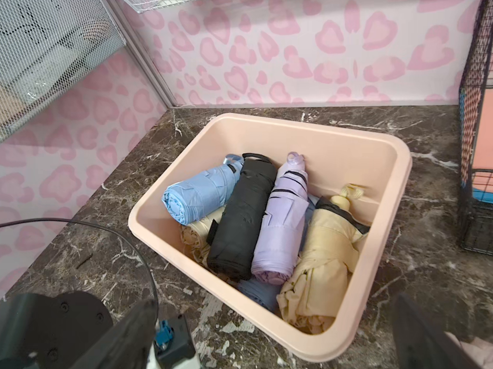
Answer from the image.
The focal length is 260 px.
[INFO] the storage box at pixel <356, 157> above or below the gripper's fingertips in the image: above
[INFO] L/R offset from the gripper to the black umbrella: 34 millimeters left
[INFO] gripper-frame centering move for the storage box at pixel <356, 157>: 112 millimeters right, 44 millimeters down
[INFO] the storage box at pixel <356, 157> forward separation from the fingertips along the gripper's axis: 229 millimeters
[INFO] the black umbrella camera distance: 330 millimeters
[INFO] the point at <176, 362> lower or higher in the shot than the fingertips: lower
